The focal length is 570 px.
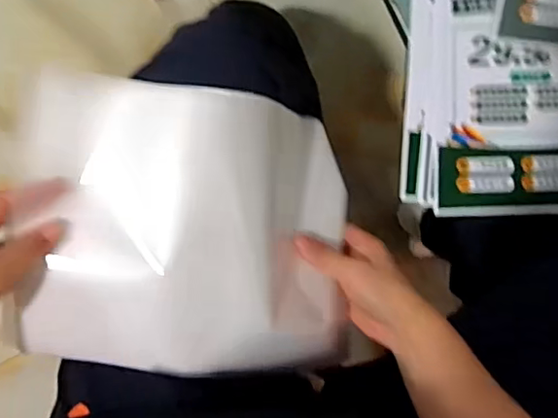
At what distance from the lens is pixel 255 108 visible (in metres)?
0.451

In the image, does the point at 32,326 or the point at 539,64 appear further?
the point at 539,64

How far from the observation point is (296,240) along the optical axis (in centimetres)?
49.6

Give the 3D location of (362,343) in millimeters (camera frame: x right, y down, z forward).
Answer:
(79, 128, 543)

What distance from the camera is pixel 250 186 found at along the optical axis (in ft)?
1.505

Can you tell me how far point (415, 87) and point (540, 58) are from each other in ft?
0.384

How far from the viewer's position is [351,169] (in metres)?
0.958

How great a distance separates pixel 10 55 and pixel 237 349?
71.5 centimetres

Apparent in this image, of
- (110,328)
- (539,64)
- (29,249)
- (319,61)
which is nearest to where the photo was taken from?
(29,249)

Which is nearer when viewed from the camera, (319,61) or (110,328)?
(110,328)

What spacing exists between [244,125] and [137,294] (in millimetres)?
156

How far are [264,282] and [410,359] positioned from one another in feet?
0.426

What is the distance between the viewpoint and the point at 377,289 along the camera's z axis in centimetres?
47.0

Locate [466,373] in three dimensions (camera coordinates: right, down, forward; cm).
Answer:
(13.7, 12.1, 41.5)

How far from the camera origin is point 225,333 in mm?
459

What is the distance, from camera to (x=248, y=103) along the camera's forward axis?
0.449 metres

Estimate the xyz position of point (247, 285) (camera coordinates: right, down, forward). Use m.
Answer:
(-0.025, 0.061, 0.461)

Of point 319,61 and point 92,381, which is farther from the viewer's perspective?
point 319,61

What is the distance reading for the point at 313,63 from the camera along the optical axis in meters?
0.946

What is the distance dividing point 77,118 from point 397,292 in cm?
28.1

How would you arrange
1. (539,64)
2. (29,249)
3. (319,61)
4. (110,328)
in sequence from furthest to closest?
(319,61) → (539,64) → (110,328) → (29,249)

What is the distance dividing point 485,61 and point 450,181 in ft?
0.358

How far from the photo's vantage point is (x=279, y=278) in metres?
0.469
